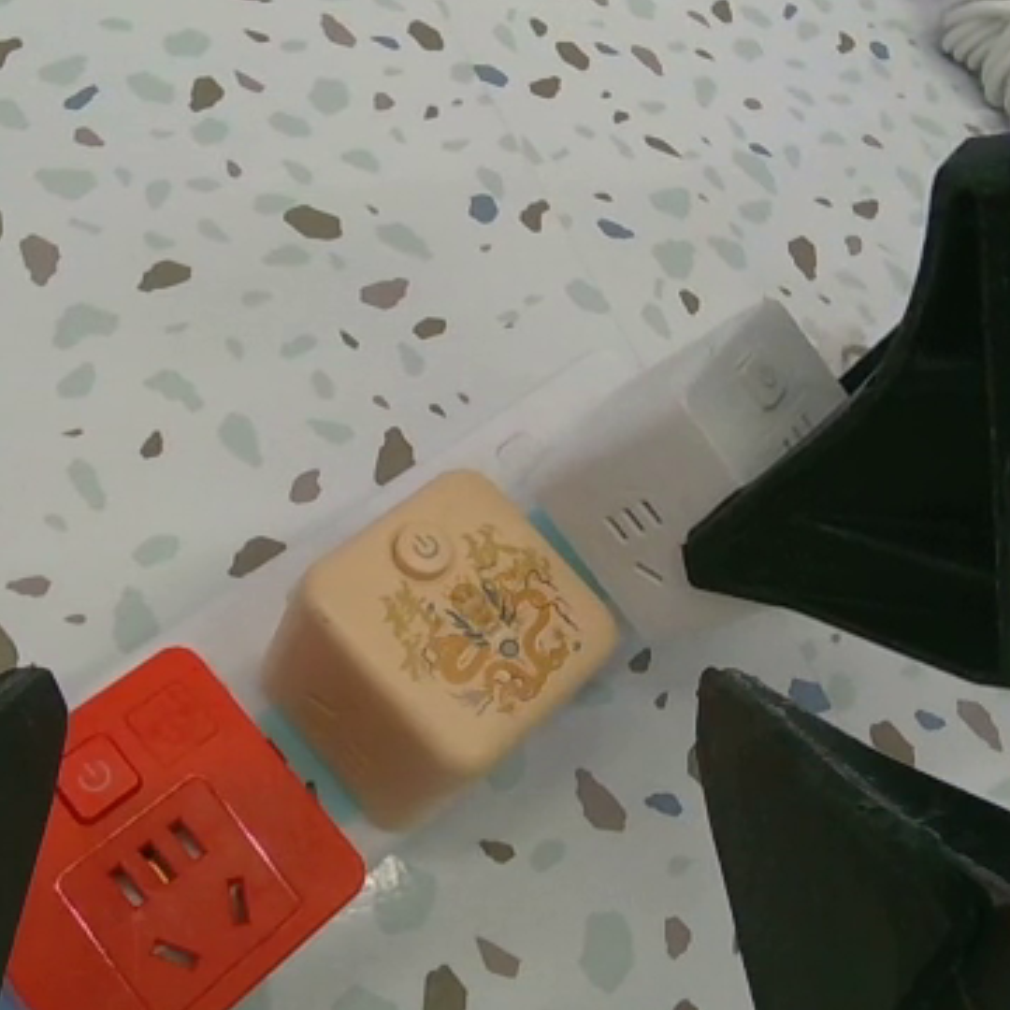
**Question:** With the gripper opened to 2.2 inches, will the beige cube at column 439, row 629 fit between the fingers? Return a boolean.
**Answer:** False

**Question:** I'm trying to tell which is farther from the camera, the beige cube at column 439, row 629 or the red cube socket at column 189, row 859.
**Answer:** The beige cube.

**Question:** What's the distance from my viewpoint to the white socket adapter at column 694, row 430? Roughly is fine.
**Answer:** 10 inches.

